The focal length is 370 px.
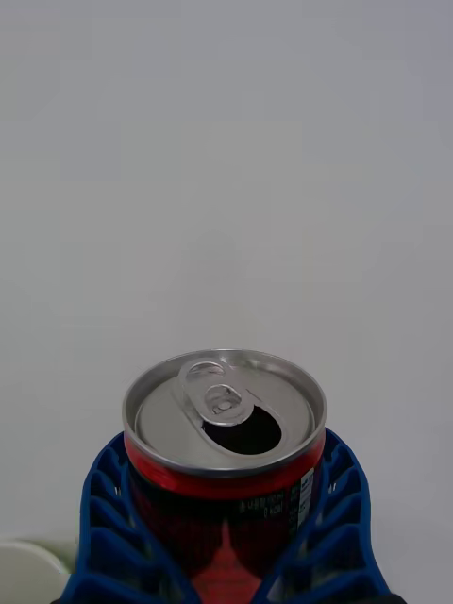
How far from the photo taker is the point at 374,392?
0.285 meters

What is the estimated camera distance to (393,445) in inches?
12.11

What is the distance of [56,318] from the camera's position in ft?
0.798

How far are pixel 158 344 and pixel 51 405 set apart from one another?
0.093m

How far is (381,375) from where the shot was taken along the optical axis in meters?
0.279

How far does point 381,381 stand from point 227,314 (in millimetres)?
132

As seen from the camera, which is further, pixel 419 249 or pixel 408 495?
pixel 408 495

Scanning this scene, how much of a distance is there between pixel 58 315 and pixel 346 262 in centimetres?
19.3

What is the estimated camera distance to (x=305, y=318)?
0.843 feet

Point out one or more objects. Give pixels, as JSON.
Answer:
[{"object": "red can", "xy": [224, 444]}]

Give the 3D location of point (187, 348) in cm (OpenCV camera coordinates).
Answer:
(-2.5, 3.1, 25.9)

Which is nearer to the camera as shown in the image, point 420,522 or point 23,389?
point 23,389

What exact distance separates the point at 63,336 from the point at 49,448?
0.329ft

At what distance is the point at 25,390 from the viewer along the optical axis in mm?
262

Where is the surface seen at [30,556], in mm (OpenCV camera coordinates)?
(-159, 208, 303)

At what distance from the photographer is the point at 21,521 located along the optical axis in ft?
1.031

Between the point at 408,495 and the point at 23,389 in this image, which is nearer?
the point at 23,389

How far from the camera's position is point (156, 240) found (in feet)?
0.767
